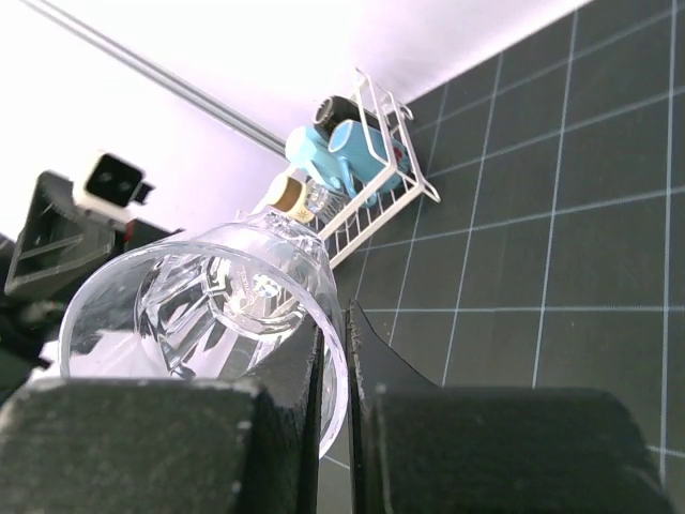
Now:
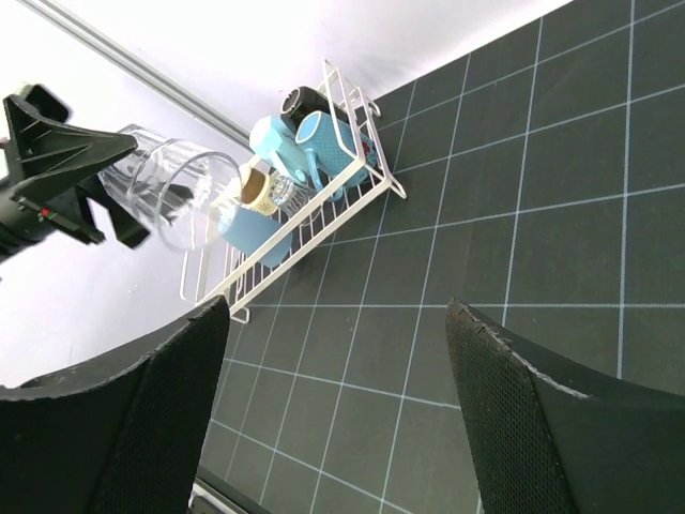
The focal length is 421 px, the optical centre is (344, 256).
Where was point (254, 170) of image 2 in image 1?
[290, 179]
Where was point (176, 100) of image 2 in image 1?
[216, 114]
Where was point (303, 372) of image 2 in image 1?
hidden
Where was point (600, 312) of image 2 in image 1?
[642, 315]
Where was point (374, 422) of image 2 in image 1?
hidden
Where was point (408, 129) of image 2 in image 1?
[441, 131]
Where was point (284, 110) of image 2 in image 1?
[317, 120]
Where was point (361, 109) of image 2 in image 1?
[393, 114]
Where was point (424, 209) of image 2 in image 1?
[458, 212]
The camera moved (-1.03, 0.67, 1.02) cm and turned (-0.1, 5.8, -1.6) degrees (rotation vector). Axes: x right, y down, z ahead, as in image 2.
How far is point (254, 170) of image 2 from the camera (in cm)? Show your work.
In image 1: (290, 179)
Lens distortion: small
Corrected for the turn = (290, 179) rotated by (0.1, -5.8, 1.6) degrees = (248, 175)
Disparity in x = 248 - 254 = -6 px, too small to triangulate
Depth: about 76.0 cm
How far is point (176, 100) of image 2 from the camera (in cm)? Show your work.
In image 1: (216, 114)
Lens distortion: small
Corrected for the turn = (216, 114) rotated by (0.1, -5.8, 1.6) degrees = (172, 104)
Disparity in x = 172 - 176 = -4 px, too small to triangulate
Depth: about 91.7 cm
